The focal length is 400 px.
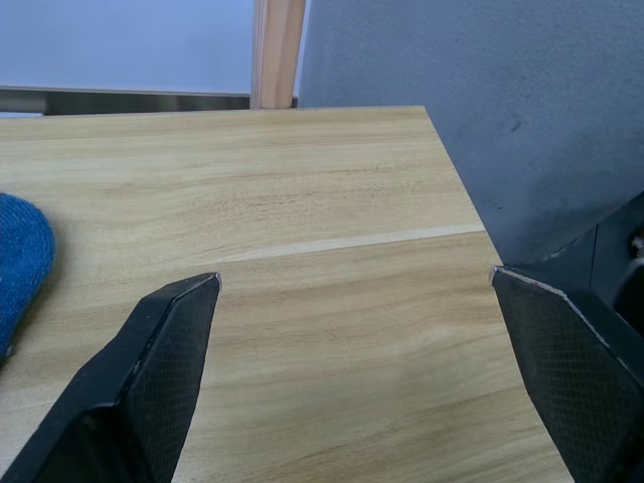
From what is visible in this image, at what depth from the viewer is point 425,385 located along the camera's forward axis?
0.166 m

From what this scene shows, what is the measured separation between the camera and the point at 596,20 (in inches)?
18.41

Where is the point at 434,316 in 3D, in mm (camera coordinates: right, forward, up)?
(53, 187, -37)

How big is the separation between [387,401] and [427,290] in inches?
2.35

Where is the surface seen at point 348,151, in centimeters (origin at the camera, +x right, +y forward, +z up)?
(1.6, 24.9, 5.6)

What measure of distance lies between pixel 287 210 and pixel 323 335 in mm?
74

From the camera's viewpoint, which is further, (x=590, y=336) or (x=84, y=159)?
(x=84, y=159)

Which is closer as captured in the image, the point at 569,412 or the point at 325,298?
the point at 569,412

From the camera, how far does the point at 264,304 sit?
0.179 metres

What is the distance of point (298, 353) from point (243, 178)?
107 millimetres

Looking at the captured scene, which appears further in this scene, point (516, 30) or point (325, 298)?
point (516, 30)

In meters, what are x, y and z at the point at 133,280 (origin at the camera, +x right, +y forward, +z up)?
(-0.088, 0.180, -0.019)

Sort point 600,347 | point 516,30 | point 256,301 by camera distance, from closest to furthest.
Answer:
point 600,347 → point 256,301 → point 516,30

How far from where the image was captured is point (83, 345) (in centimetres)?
15.8

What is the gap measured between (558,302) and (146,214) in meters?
0.187

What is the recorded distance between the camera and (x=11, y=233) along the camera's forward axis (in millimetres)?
171

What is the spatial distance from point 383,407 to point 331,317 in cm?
4.4

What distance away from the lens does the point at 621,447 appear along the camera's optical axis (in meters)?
0.061

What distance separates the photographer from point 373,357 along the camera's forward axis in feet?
0.559

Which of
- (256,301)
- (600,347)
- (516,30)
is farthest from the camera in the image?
(516,30)

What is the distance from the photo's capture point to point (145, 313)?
7.3cm

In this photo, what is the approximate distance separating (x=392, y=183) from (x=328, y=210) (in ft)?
0.157

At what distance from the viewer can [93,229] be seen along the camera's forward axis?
18.8 centimetres
